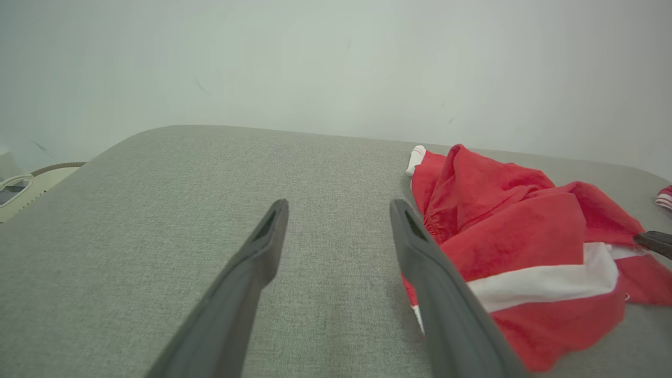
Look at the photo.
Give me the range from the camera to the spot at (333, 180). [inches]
Approx. 11.4 in
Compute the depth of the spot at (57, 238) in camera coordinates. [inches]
Approx. 8.1 in
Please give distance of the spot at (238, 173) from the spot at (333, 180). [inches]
Approx. 4.3 in
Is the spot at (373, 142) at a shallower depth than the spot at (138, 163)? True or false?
False
